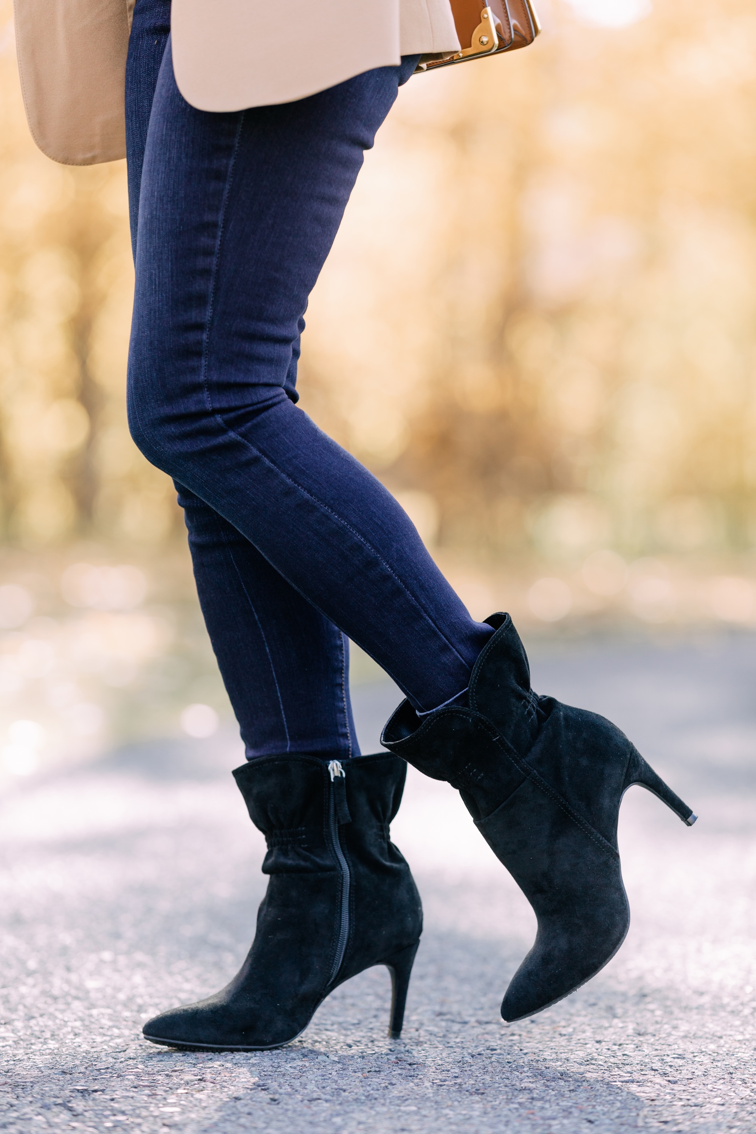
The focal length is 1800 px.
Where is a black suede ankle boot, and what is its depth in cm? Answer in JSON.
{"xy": [537, 809], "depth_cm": 143.1}
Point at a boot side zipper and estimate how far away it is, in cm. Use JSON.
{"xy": [344, 869], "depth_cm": 152.1}
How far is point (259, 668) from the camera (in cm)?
153.6
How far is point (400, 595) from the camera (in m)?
1.399
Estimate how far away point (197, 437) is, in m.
1.397
